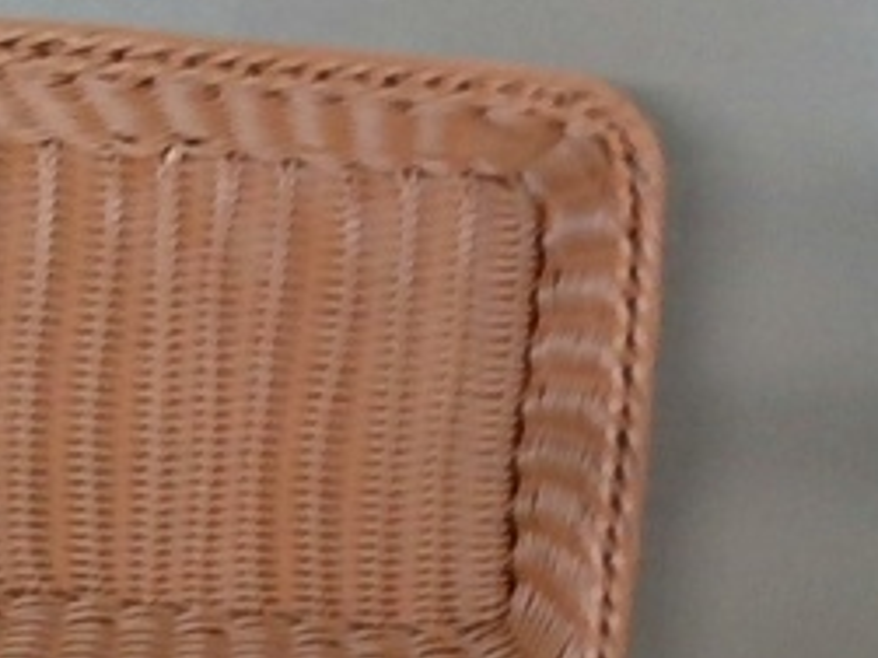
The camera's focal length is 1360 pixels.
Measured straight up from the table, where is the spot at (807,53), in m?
0.000
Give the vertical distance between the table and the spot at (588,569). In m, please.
0.054
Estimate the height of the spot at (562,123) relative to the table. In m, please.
0.057
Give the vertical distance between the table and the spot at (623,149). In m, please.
0.062
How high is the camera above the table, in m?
0.505
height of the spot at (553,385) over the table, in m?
0.023
